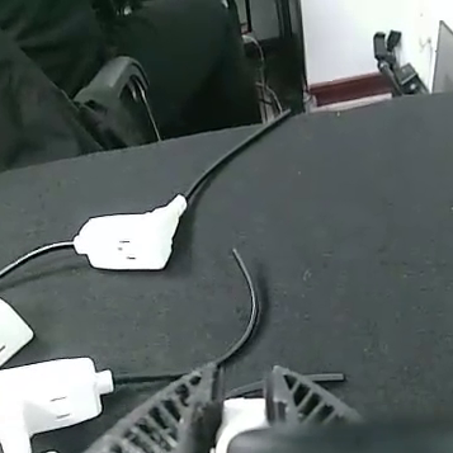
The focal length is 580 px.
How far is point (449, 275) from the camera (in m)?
0.301
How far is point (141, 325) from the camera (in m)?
0.314
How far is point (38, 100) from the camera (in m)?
0.505
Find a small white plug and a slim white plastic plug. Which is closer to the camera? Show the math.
Small white plug: pixel (127, 241), depth ≈ 33.5 cm
Slim white plastic plug: pixel (45, 396), depth ≈ 26.3 cm
Comparison: 26.3 < 33.5
Answer: slim white plastic plug
